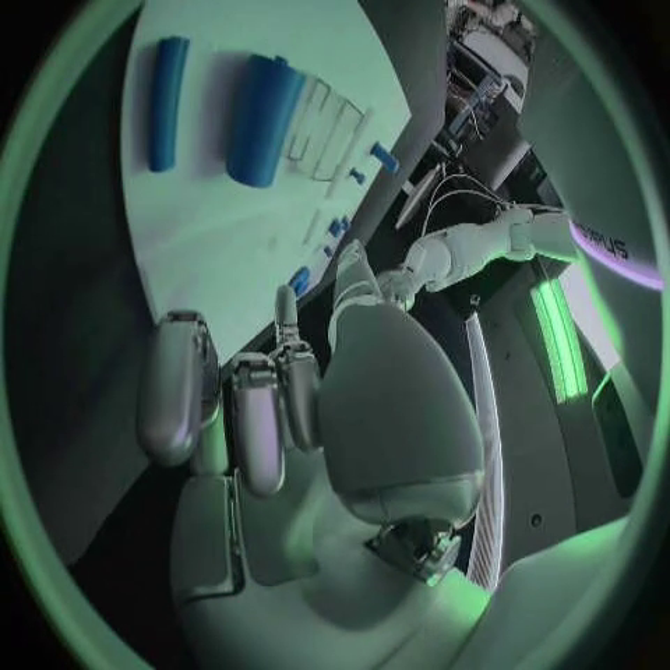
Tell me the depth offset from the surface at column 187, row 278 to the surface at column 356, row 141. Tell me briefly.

Close to 56 mm.

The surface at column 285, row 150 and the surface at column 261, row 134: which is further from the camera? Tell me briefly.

The surface at column 285, row 150 lies farther out.

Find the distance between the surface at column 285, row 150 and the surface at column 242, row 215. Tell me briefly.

Close to 56 mm.

